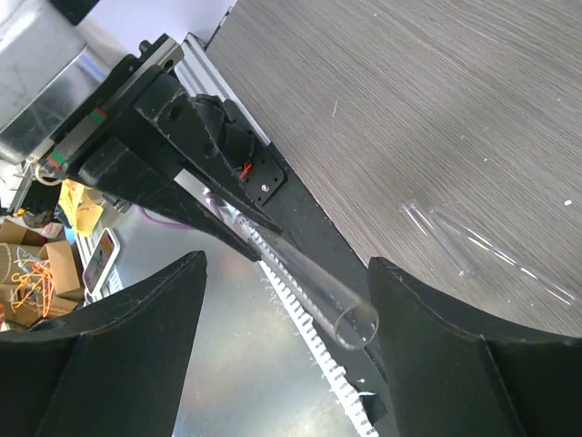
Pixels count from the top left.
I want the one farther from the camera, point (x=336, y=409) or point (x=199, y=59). Point (x=199, y=59)
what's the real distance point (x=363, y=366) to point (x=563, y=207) 10.2 inches
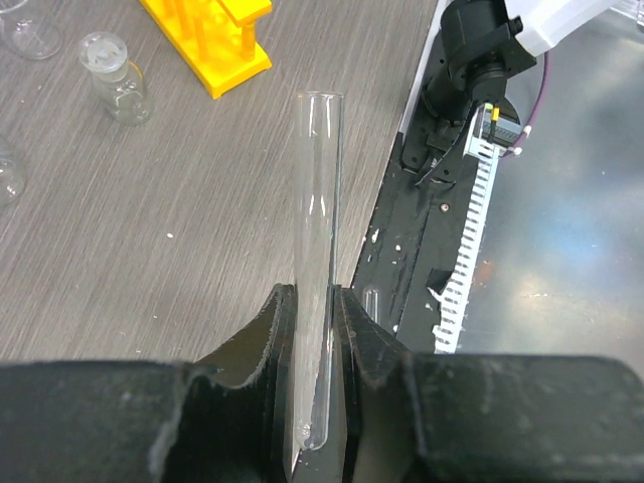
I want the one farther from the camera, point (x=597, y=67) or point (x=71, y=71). Point (x=597, y=67)
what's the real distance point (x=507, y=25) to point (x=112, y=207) 15.6 inches
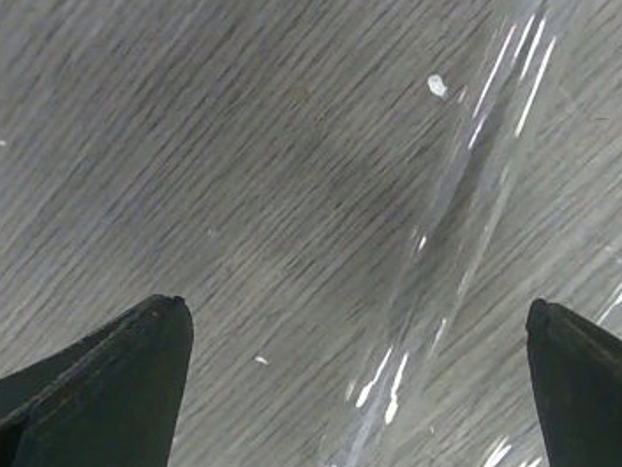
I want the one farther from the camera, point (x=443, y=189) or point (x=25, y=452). Point (x=443, y=189)
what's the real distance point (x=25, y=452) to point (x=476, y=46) 4.5 inches
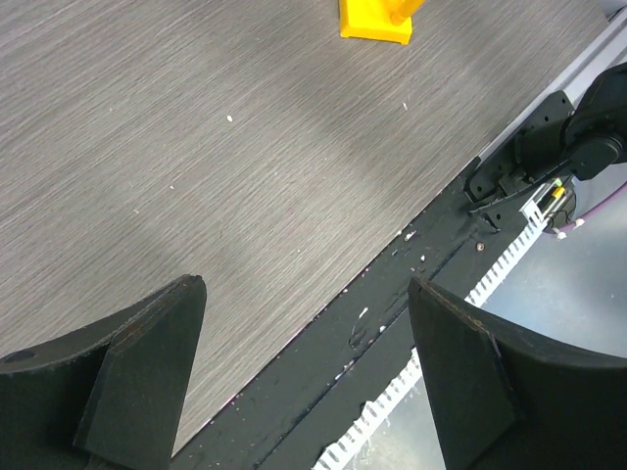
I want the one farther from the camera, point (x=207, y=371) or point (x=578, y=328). Point (x=578, y=328)
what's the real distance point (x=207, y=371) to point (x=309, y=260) 5.2 inches
